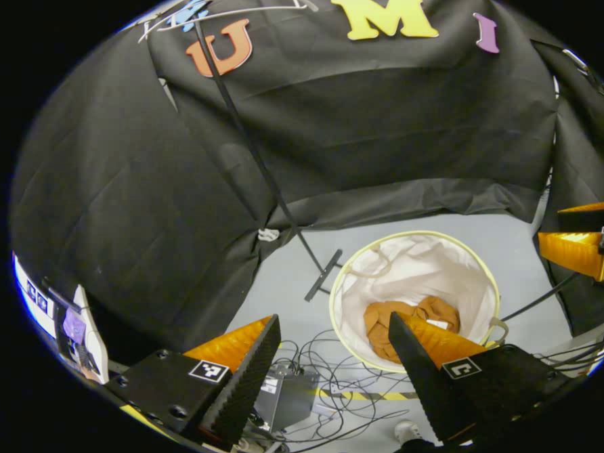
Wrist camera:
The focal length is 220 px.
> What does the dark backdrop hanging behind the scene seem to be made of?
It seems to be made of black fabric.
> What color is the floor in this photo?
Light grey
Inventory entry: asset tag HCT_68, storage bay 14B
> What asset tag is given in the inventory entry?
HCT_68
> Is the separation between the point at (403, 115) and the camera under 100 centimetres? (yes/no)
yes
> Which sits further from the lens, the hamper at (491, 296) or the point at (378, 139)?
point at (378, 139)
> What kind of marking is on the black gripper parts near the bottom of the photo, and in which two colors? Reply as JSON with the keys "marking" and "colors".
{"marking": "square fiducial tag", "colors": ["black", "white"]}
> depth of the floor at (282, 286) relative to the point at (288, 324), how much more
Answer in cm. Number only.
14.3
